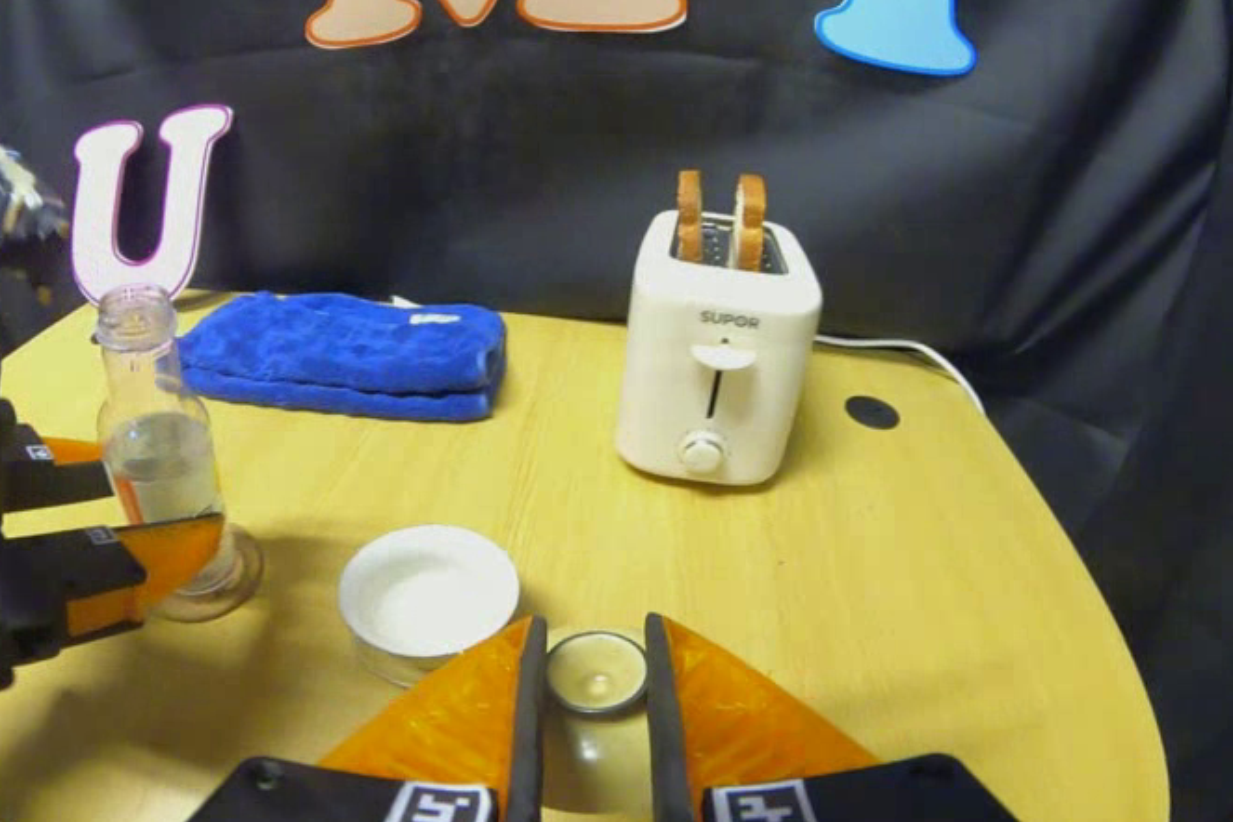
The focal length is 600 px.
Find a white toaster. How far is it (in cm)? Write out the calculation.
Location: (724, 322)
Edges: (626, 336), (805, 361)
Span in pixels = sqrt((805 - 626)^2 + (361 - 336)^2) = 181 px
True span: about 11.9 cm
Depth = focal length * true span / span in pixels = 600 * 11.9 / 181 = 39.4 cm
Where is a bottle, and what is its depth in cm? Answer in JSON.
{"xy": [155, 434], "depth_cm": 21.6}
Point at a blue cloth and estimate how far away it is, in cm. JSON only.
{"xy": [320, 350], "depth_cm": 53.0}
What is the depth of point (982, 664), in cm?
26.6
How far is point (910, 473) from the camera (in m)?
0.449
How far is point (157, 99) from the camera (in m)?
0.524
